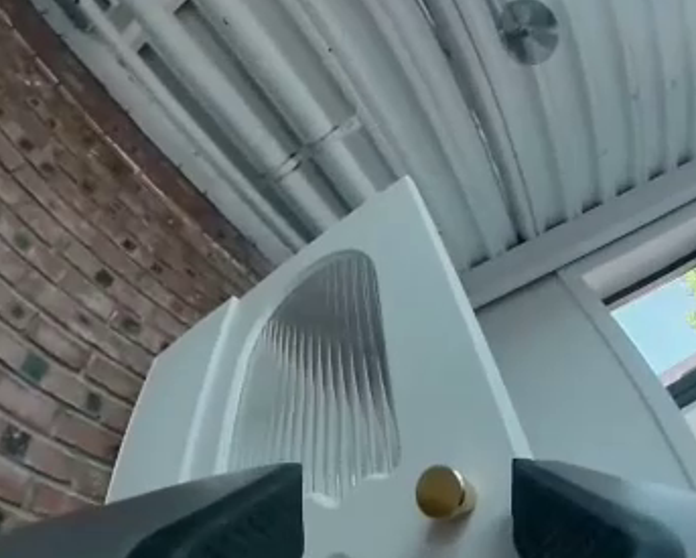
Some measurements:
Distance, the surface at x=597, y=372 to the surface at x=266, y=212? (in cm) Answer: About 146.9 cm.
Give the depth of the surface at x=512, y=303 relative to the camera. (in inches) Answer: About 58.6 in.
